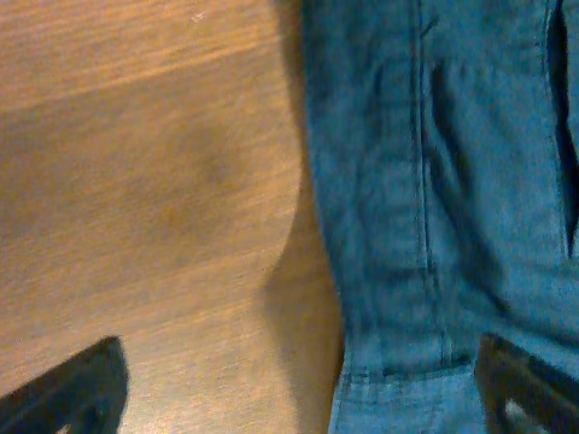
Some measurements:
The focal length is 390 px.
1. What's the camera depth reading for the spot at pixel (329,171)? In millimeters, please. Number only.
151
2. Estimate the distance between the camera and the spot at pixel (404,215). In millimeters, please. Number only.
152
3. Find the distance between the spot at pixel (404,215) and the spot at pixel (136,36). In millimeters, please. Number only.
119
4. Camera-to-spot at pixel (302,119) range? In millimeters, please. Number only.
151
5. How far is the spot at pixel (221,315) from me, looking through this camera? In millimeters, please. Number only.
154
